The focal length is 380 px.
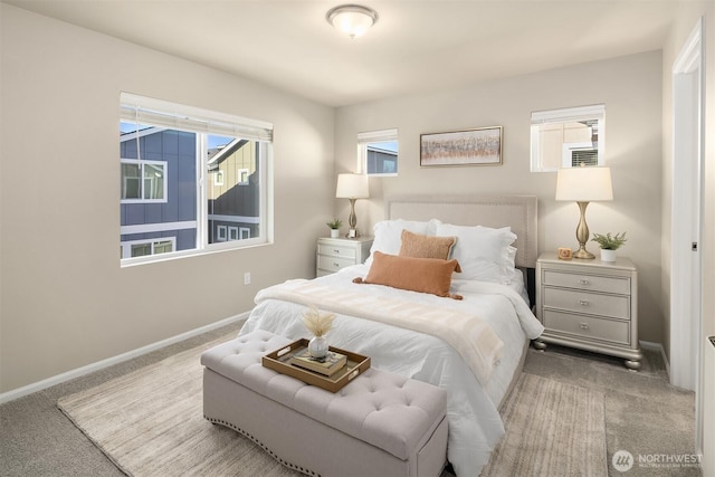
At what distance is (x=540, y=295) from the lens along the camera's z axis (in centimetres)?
320

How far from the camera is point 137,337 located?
3105 mm

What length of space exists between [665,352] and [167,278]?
13.4 ft

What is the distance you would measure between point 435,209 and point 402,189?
55 cm

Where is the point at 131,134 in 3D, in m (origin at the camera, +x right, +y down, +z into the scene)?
(-1.80, -0.83, 3.06)

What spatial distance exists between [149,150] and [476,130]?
10.1ft

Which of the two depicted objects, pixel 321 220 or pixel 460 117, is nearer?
pixel 460 117

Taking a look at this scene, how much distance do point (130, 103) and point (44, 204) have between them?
0.99 meters

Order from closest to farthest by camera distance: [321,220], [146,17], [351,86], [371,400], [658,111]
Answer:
[371,400], [146,17], [658,111], [351,86], [321,220]

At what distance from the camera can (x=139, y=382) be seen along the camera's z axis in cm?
265

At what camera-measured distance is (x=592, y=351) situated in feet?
9.93

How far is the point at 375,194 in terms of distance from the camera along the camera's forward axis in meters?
4.71

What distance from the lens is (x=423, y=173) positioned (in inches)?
170

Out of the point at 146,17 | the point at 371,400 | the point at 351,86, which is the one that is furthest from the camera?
the point at 351,86

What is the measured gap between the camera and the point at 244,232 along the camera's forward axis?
4.11 metres

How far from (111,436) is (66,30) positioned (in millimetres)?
2613

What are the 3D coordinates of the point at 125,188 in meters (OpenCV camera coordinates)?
(-1.85, -0.40, 3.06)

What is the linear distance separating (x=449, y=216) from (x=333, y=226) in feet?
4.69

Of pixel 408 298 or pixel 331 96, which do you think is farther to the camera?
pixel 331 96

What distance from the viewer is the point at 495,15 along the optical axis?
2459mm

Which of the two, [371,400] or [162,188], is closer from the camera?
[371,400]

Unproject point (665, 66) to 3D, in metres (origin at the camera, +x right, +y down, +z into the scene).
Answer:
(2.37, -1.32, 2.95)

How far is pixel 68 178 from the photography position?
2650 millimetres
